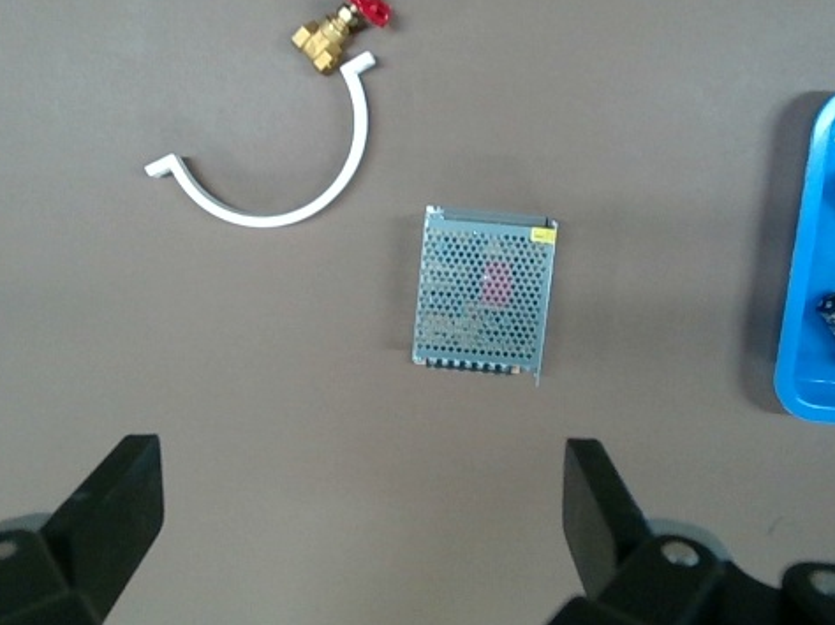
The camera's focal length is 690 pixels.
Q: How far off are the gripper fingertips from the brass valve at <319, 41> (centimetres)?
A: 40.8 cm.
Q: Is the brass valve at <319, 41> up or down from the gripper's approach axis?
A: Up.
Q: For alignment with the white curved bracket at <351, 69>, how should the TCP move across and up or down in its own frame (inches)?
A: Left: 1.2 in, up: 5.6 in.
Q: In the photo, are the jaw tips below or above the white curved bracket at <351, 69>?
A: Below.
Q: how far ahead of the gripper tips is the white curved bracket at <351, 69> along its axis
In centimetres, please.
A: 37.0 cm.
